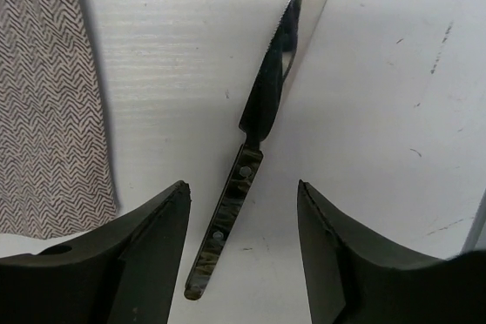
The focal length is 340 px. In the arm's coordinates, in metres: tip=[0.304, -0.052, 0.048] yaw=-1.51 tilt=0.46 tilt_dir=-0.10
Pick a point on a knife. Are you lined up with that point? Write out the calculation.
Knife: at (257, 111)
Spot straight below the gripper: (240, 155)
Error right in the image ≈ 0.008 m
Error up in the image ≈ 0.024 m
Image right, in the arm's axes = (cos(yaw), sin(yaw)) = (cos(-1.51), sin(-1.51)) = (0.061, -0.998)
Image up, in the arm's axes = (-sin(yaw), cos(yaw)) = (0.998, 0.061)
Move = error right × image right + error up × image up = 0.008 × (0.061, -0.998) + 0.024 × (0.998, 0.061) = (0.024, -0.007) m
Target = tip + move = (0.304, -0.052) + (0.024, -0.007) = (0.328, -0.059) m
Distance to move = √(0.024² + (-0.007)²) = 0.025 m
Lined up (within 0.02 m)? 0.025 ≥ 0.02, so no
